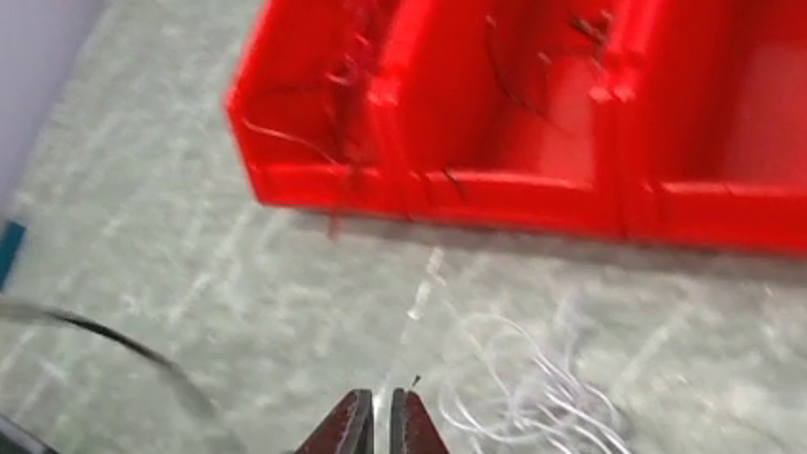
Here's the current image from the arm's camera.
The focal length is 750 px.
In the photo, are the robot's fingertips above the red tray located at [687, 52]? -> No.
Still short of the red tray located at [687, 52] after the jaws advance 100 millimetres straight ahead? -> Yes.
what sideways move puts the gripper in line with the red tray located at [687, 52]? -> 127 millimetres to the right.
